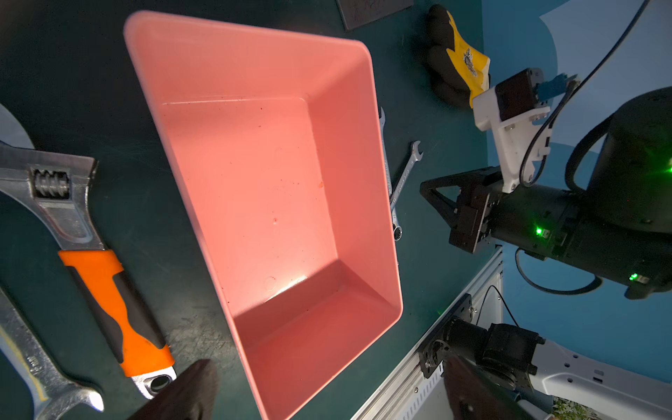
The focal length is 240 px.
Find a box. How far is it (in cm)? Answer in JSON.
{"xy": [254, 182], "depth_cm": 21.9}
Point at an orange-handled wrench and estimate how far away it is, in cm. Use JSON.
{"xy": [112, 305], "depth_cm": 15.8}
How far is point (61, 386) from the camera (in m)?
0.153
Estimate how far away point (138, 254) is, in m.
0.173
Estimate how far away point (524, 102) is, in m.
0.194
